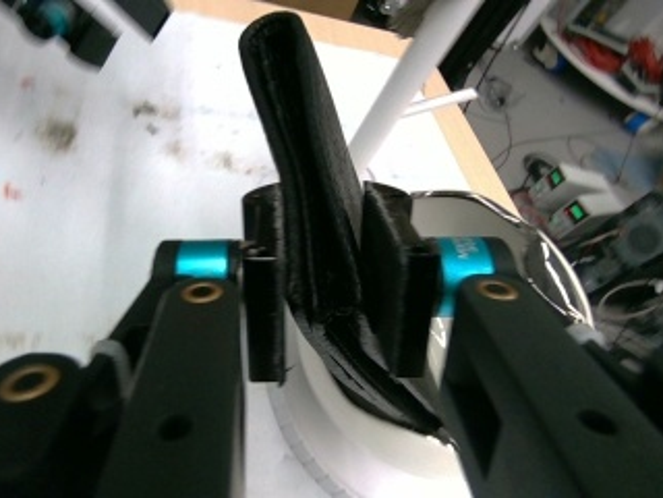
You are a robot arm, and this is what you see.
Query: How far apart are the point at (152, 154) and the point at (260, 349) in real space, point to point (cm)?
Result: 25.2
Query: How far apart are the point at (465, 409) and the point at (216, 360) in real space, point to point (cm)?
Result: 4.3
Query: How far apart are the point at (367, 69) and the point at (550, 137) in real space, point to point (cm)?
Result: 185.4
Query: Give me the depth of the point at (260, 349). Measure in cm.
Result: 9.0
Query: i need the depth for the point at (152, 154)
Measure in cm.
Result: 30.1
